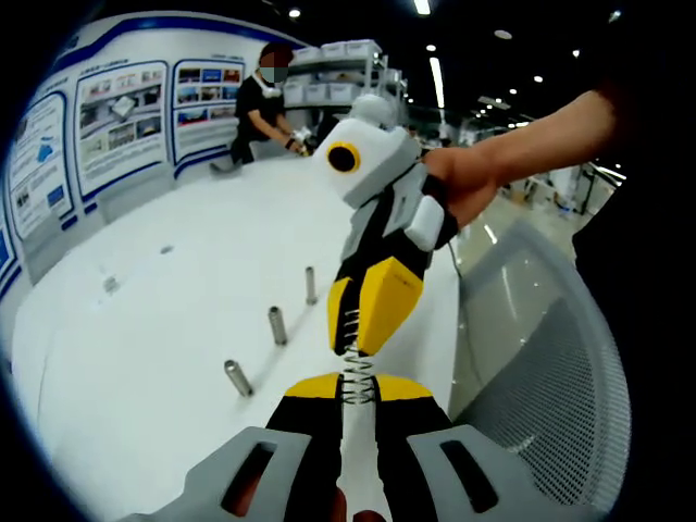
The distance from the camera to the spot at [270, 375] is 223mm.
The spot at [505, 179] sits 191mm from the camera.
The spot at [306, 103] has a depth from the camera of 2035mm.
The distance between the camera and the spot at [390, 78] comes out to 2498mm.
From where the picture was taken, the spot at [195, 120] is about 1537mm away.
